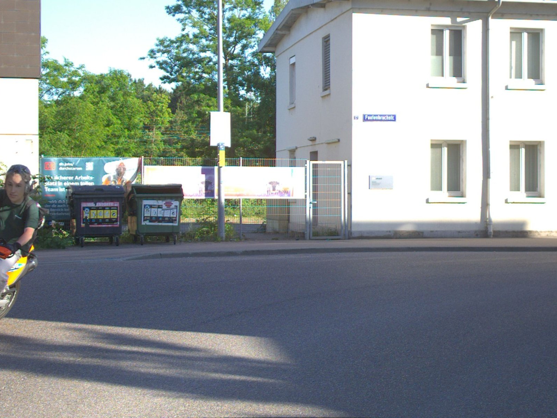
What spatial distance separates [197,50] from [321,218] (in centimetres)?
3754

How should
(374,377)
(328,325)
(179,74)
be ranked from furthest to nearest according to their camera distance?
(179,74) → (328,325) → (374,377)

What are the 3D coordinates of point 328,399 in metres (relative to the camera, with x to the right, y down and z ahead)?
(0.37, 1.40, 8.88)

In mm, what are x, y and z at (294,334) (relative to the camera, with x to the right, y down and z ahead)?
(168, 1310, 12497)

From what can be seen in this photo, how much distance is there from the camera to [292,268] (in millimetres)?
21735

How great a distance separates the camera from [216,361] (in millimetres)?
10467

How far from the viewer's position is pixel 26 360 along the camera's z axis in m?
10.2

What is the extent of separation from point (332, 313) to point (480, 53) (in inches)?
727

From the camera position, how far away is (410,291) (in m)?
17.8

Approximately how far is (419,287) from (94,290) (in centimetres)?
515

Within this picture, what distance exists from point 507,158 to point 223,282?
50.6 feet

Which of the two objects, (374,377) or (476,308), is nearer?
(374,377)

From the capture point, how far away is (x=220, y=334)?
40.3ft

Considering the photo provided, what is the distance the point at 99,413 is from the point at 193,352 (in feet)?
9.85

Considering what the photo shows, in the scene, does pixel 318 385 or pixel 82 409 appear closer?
pixel 82 409

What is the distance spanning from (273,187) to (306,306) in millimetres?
15283

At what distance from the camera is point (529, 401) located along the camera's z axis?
9.08 metres

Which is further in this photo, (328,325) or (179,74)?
(179,74)

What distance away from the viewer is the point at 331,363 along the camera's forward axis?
34.7ft

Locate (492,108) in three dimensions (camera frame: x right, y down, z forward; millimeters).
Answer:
(5683, -2665, 31719)

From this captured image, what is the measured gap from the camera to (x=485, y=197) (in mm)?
31714

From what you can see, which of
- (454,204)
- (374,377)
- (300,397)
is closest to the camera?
(300,397)

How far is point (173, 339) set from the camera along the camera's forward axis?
38.8 feet
